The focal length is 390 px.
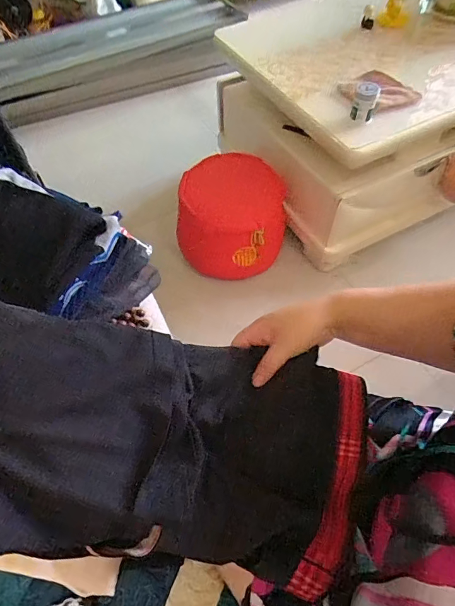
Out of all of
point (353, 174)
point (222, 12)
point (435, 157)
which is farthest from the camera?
point (222, 12)

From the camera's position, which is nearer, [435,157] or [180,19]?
[435,157]

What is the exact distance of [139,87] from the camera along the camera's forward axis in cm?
235.2

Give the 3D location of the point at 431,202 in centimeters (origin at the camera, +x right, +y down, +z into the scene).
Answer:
(64.7, -31.9, 126.8)

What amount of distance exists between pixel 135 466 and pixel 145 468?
0.033ft

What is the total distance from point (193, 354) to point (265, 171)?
885mm

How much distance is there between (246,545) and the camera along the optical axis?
385 mm

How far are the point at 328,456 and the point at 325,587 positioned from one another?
0.128 metres

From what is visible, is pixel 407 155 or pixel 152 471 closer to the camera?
pixel 152 471

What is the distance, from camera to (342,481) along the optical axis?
441 millimetres

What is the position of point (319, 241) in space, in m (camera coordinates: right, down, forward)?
(0.288, -0.193, 1.243)

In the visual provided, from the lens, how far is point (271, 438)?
1.467 ft

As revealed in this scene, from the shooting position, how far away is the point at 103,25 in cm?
208.0

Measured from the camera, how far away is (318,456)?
17.80 inches

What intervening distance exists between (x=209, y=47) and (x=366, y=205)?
1339 millimetres

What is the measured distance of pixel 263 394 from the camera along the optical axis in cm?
47.0

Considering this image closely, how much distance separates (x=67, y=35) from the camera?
7.003 feet

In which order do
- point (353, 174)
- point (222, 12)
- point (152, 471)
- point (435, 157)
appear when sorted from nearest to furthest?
point (152, 471)
point (353, 174)
point (435, 157)
point (222, 12)

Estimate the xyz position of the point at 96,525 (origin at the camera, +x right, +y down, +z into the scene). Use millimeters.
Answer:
(-111, 189, 326)

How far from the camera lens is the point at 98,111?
1.935 meters

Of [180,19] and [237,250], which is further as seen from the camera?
[180,19]

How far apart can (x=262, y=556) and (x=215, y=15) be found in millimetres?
2554

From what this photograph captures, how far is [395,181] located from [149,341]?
96.7 cm
